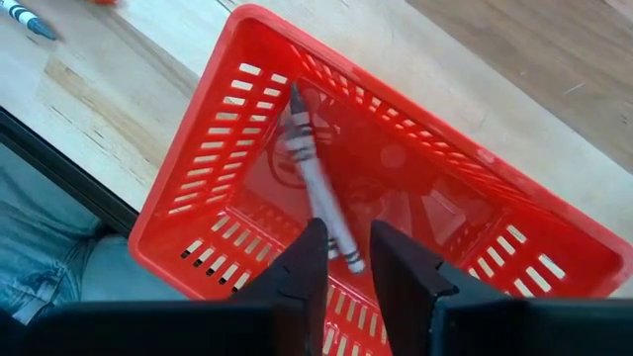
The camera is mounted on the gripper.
**What move in the plane perpendicular to the gripper's axis makes the tool tip face the red tray at column 214, row 173 head-on in mm? Leave out the unit. Count left and up as positive.**
[+61, +5]

**How far in the gripper's pointing direction does the red tray at column 214, row 173 lie beyond the fingertips in mm? Leave out the unit.**
45

**In this image, how far are the gripper's fingertips from the grey crayon at column 316, row 183 in mm? Leave out the unit.**
58

